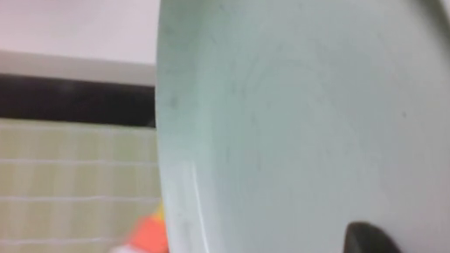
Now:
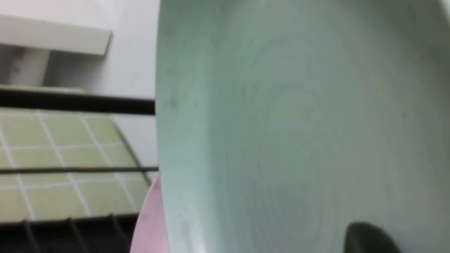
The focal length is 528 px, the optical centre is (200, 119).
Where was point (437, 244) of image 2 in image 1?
moved
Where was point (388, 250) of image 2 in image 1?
on the gripper
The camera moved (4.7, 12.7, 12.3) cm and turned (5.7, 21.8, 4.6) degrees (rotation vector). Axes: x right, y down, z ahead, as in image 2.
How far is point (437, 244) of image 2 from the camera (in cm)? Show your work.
Same point in image 1: it moved, so can't triangulate
Estimated depth ≈ 10.9 cm
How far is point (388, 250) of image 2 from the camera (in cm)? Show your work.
Same point in image 1: it moves with the camera, so can't triangulate
Estimated depth ≈ 9.9 cm
